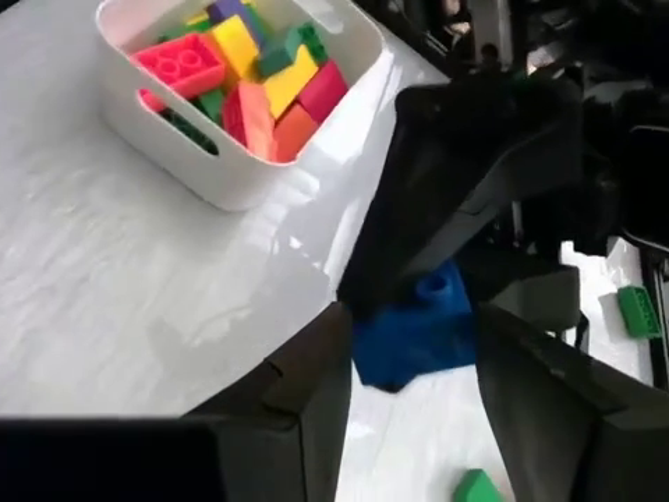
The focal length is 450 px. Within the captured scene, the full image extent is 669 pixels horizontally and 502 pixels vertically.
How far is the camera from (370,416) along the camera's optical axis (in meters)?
0.331

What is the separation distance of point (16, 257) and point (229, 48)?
0.188 metres

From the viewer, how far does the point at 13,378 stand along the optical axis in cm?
24.3

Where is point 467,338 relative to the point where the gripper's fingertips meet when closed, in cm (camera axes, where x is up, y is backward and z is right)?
(-0.3, 0.0, 1.5)

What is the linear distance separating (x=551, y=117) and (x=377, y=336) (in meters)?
0.076

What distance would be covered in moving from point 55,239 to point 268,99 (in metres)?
0.157

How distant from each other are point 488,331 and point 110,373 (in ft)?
0.788

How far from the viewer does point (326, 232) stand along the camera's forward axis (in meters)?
0.378

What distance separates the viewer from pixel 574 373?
68 millimetres

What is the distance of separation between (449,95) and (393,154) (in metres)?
0.024

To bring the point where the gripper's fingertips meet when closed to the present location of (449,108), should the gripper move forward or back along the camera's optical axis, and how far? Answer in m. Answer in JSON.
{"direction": "forward", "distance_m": 0.029}

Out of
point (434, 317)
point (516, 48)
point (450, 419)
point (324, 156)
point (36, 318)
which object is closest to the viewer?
point (434, 317)

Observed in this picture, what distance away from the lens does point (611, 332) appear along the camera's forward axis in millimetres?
526

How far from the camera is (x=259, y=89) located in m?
0.307

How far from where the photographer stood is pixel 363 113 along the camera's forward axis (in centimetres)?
46.0

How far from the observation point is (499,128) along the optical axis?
0.423 ft

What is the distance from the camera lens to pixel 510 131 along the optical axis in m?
0.126

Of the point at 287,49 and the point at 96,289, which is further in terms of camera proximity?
the point at 287,49

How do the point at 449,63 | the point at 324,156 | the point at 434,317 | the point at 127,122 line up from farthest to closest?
the point at 449,63 > the point at 324,156 > the point at 127,122 > the point at 434,317

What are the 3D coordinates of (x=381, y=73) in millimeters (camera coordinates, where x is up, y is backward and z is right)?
(198, -502, 53)

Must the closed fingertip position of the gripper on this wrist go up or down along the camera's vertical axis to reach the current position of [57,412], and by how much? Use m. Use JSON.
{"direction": "down", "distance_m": 0.066}

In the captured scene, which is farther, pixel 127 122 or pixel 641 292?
pixel 641 292

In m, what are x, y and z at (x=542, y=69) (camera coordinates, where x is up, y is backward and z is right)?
(0.054, -0.130, 0.062)

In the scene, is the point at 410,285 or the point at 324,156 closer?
the point at 410,285

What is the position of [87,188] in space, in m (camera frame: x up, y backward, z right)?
(0.040, -0.299, -0.157)

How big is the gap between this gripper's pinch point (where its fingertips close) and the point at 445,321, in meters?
0.009

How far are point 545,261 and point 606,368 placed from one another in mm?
88
